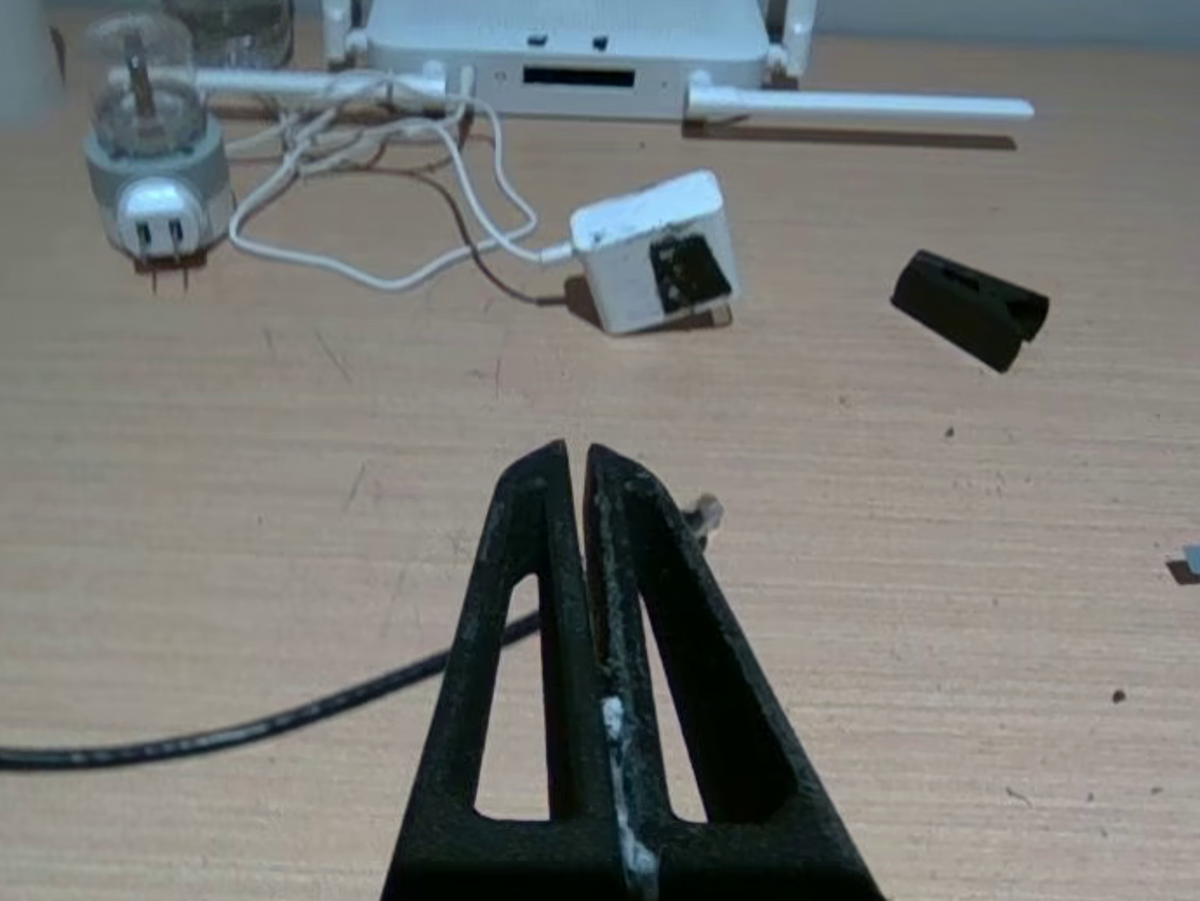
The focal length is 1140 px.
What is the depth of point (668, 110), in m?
0.583
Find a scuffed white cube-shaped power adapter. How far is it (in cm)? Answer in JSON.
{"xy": [653, 240], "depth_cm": 43.1}
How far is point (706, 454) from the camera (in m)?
0.416
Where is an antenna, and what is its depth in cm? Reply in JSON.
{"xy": [799, 23], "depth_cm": 59.4}
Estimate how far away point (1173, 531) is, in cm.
39.3
